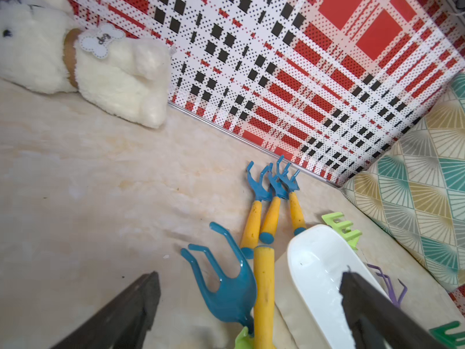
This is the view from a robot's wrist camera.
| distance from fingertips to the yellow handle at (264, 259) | 14.0 cm |
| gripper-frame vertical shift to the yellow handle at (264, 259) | 9.9 cm down |
